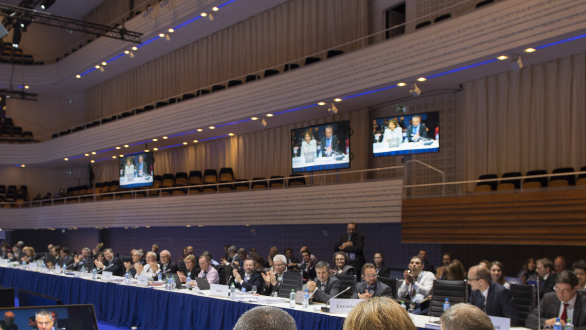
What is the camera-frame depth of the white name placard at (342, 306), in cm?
540.2
